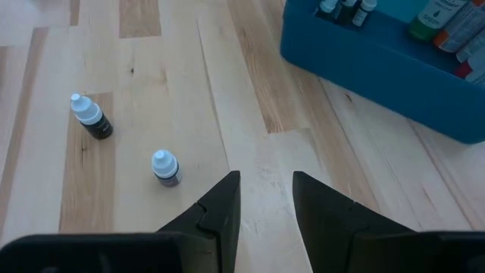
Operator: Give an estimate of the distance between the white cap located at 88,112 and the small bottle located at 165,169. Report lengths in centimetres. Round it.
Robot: About 8 centimetres
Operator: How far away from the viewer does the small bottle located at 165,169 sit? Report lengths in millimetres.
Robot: About 173 millimetres
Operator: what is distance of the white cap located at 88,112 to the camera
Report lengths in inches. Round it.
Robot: About 7 inches
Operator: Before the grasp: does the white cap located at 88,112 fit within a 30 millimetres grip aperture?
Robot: Yes
